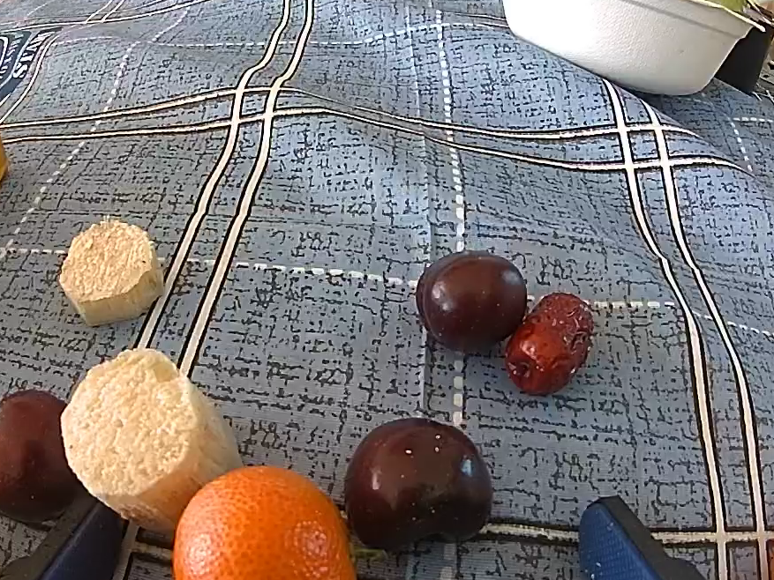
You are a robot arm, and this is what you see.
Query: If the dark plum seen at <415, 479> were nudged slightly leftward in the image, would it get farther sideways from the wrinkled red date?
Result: Yes.
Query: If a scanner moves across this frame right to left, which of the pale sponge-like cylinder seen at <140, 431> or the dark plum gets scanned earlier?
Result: The dark plum.
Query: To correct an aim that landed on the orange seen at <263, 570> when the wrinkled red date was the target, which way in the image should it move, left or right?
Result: Right.
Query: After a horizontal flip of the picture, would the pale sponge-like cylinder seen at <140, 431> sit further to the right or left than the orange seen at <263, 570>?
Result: Right.
